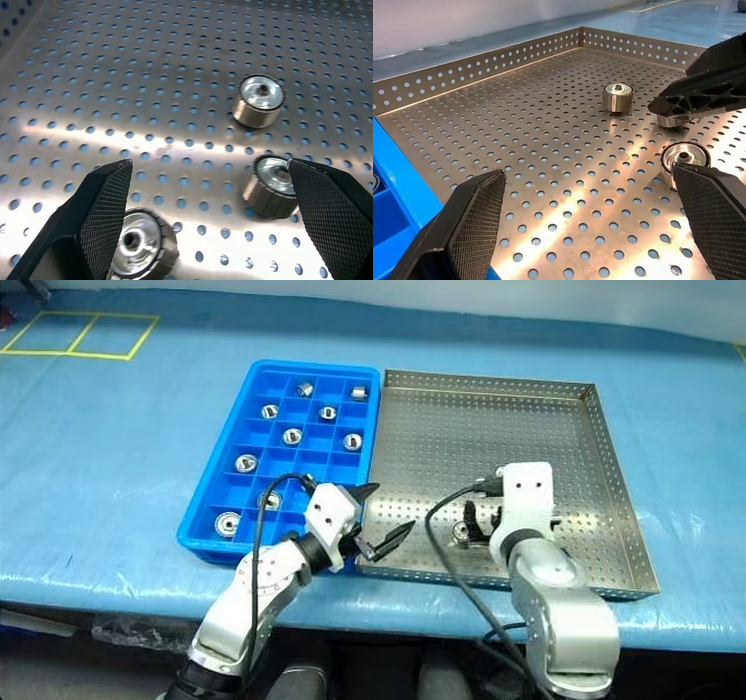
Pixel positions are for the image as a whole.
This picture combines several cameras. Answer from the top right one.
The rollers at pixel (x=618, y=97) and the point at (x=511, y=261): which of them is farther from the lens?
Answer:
The rollers at pixel (x=618, y=97)
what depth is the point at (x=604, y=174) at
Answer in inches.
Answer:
8.5 in
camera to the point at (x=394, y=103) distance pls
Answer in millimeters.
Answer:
329 mm
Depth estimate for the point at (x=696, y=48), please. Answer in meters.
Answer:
0.376 m
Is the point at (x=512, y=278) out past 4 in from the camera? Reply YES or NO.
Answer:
YES
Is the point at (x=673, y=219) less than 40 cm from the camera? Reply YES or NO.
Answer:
YES
